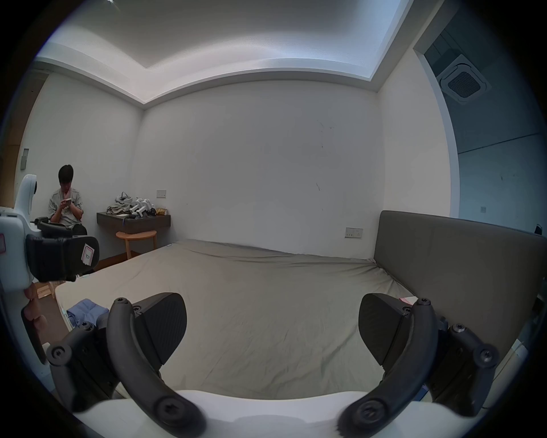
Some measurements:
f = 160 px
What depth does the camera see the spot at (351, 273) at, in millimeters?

Around 1090 millimeters.

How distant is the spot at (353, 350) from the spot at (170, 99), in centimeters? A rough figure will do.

I get 295 centimeters.

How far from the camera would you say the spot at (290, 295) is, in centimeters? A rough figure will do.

It's roughly 79 centimeters from the lens.

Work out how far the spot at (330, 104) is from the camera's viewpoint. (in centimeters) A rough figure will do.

That's 131 centimeters.

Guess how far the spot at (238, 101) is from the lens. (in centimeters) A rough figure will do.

That's 143 centimeters.

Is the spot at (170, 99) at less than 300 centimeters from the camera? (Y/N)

Y.

